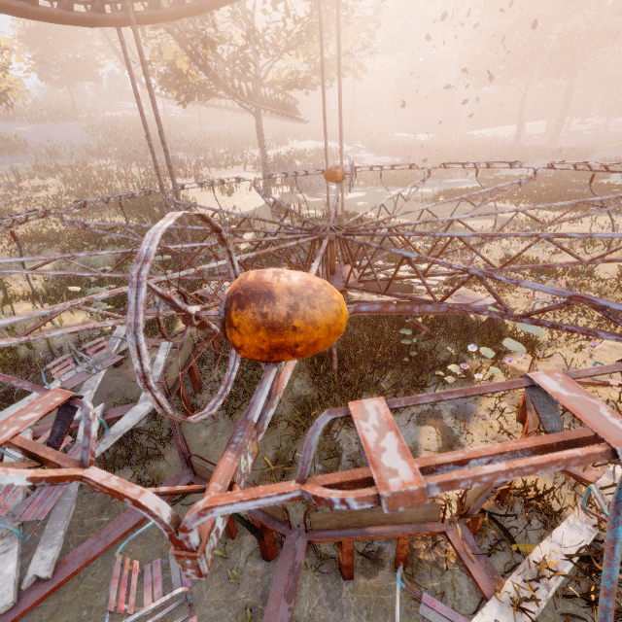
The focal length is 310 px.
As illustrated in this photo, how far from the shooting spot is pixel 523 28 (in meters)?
39.7

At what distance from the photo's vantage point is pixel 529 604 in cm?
290

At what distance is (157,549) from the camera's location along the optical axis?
15.4 feet

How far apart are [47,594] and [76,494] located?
1121 millimetres

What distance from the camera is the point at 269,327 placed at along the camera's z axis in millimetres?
1309

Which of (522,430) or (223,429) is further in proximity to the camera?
(223,429)

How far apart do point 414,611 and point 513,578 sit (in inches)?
46.8

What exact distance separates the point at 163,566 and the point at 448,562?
155 inches

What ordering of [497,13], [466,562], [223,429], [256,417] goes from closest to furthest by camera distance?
[256,417] → [466,562] → [223,429] → [497,13]

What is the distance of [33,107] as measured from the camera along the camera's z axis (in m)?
46.5

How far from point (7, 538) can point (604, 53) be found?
9337 centimetres

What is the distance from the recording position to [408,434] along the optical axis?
18.3 ft

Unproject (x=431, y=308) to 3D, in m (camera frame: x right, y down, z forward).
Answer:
(2.83, -0.06, 7.33)

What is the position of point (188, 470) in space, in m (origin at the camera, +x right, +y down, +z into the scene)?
(-1.76, 2.29, 4.46)

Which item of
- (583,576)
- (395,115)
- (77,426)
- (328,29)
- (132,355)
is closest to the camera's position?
(132,355)

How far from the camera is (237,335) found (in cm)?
134

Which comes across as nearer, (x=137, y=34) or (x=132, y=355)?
(x=132, y=355)

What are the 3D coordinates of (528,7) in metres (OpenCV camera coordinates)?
(28.64, -40.04, 41.00)

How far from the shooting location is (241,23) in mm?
17547

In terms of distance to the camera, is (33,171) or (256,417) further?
(33,171)

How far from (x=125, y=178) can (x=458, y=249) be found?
30.6 m

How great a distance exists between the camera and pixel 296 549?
3.49 m

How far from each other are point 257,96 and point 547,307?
88.9 feet
